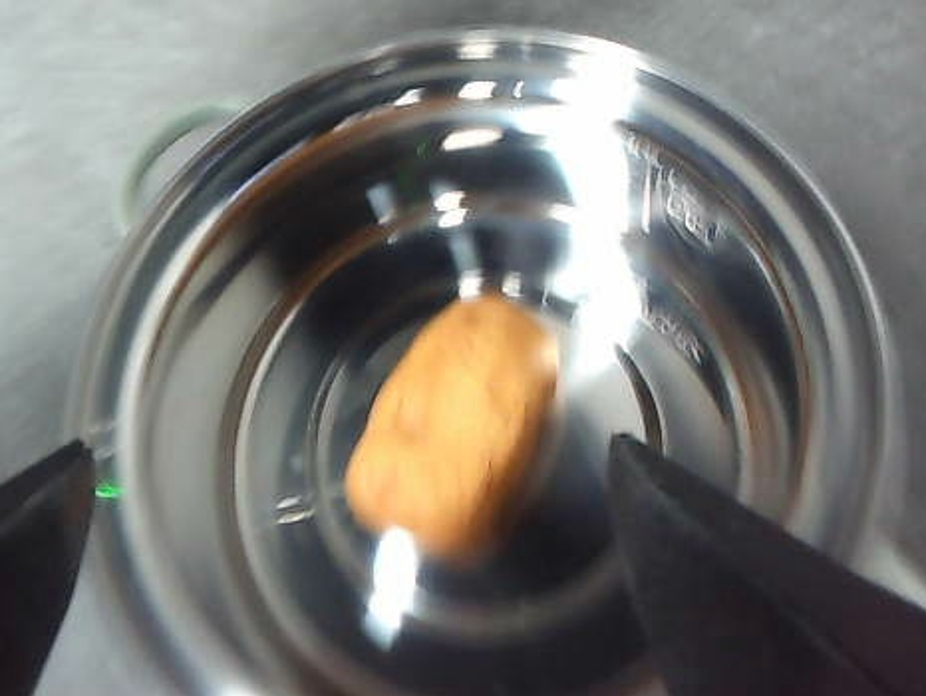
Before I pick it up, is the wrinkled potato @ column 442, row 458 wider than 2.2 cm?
yes
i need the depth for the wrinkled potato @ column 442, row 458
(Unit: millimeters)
I'd estimate 288 mm.
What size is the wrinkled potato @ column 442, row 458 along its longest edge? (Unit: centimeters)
It's about 8.6 cm long.
